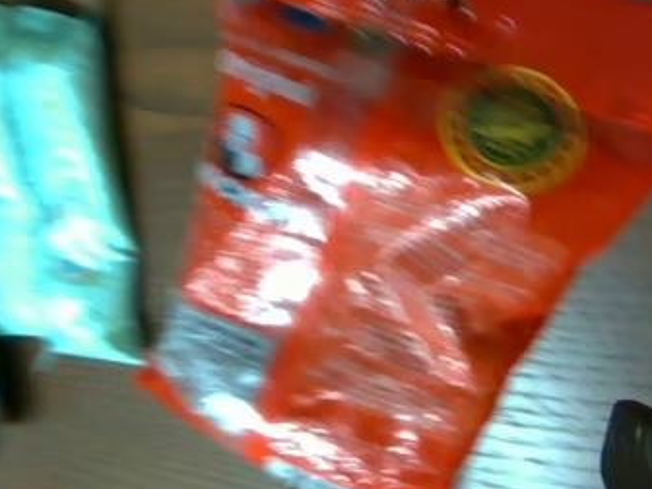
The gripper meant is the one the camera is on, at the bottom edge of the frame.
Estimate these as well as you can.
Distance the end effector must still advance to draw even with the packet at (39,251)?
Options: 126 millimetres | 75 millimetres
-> 126 millimetres
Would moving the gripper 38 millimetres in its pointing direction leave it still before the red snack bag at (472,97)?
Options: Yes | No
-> Yes
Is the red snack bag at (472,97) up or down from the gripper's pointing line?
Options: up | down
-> up
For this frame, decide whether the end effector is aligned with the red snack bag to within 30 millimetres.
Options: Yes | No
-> No
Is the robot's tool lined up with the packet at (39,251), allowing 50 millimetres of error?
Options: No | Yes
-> No
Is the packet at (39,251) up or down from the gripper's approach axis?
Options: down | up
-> down
